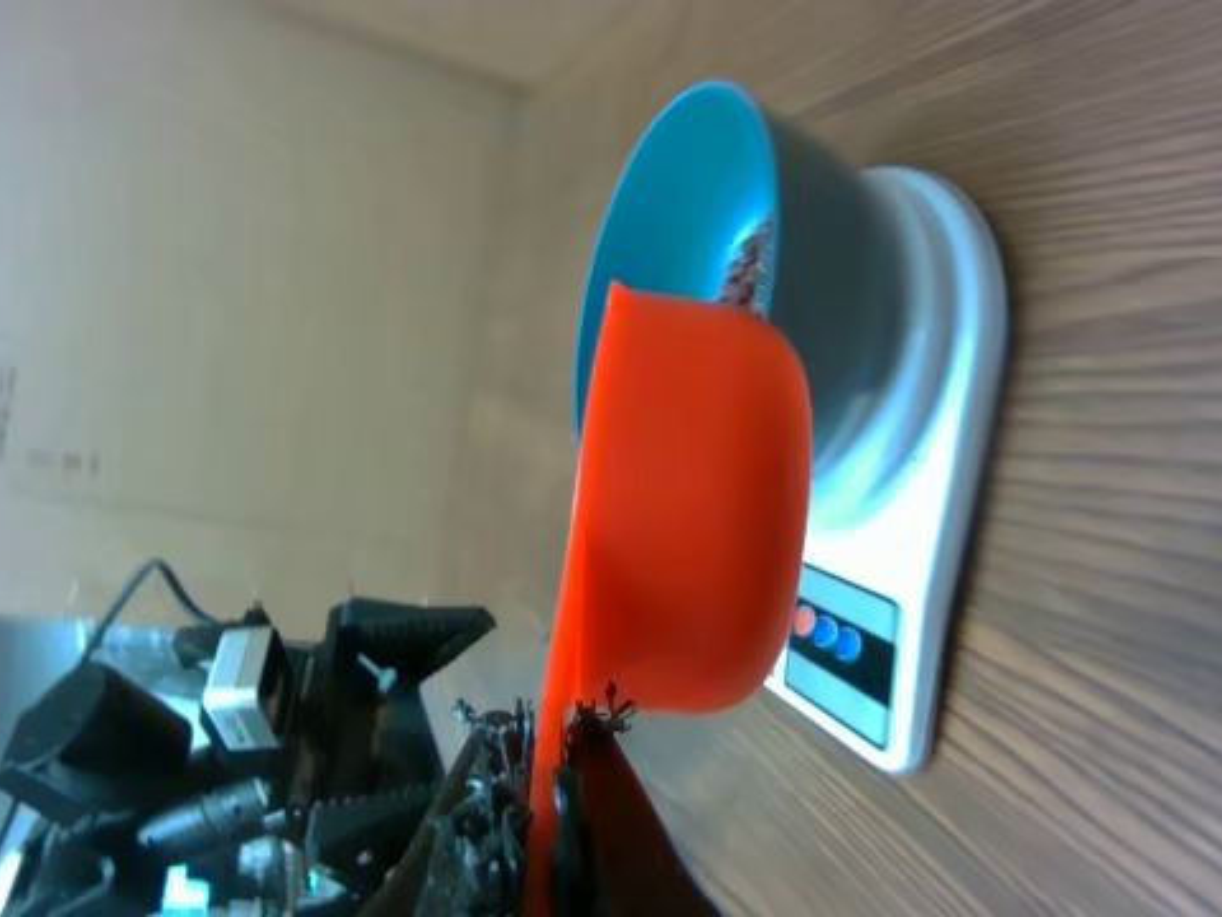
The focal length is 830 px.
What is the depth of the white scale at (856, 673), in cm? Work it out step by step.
Actual size ≈ 20.9 cm
Edge pixels: (842, 743), (950, 183)
Size in the image = √((950 - 842)² + (743 - 183)²) = 570 px
Depth = focal length · actual size / size in the image = 830 · 20.9 / 570 = 30.4 cm
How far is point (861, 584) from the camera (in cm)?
30.5
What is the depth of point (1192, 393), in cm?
22.3
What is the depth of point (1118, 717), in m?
0.229
